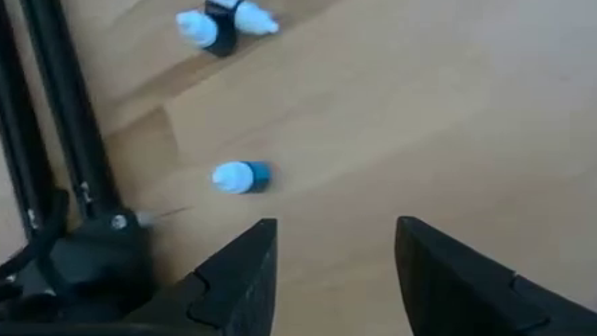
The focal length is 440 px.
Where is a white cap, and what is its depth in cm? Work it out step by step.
Location: (197, 27)
Opposite edges: (181, 12), (212, 43)
Size in the image = √((212 - 181)² + (43 - 12)²) = 44 px
True size ≈ 2.4 cm
Depth = focal length · true size / size in the image = 440 · 2.4 / 44 = 24.0 cm
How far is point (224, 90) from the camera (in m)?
0.279
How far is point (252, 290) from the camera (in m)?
0.072
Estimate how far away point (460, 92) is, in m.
0.229
